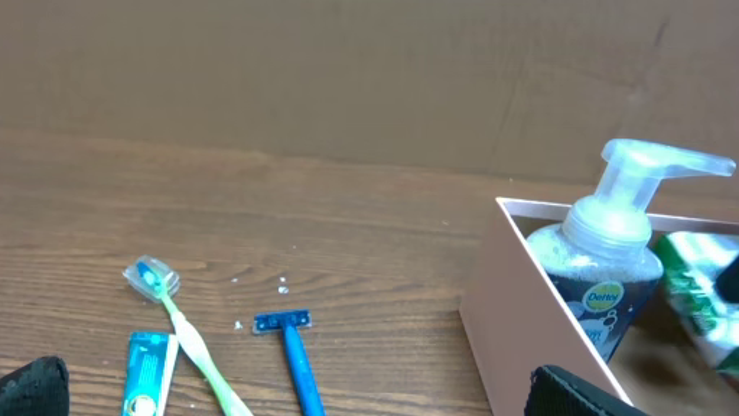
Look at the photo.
Query: If you're looking at the bottle seen at x=599, y=263 in the image and want to look at the teal printed toothpaste tube next, which way do you shift your gaze, left or right?
a: right b: left
Result: b: left
Query: Is the gripper's horizontal pixel coordinate larger or smaller than the teal printed toothpaste tube's, when x is measured from the left edge of the camera image?
a: larger b: smaller
Result: a: larger
Query: Rotating the picture 90 degrees counterclockwise, which would sit farther right, the bottle seen at x=599, y=263 or the teal printed toothpaste tube?
a: the bottle b: the teal printed toothpaste tube
Result: b: the teal printed toothpaste tube
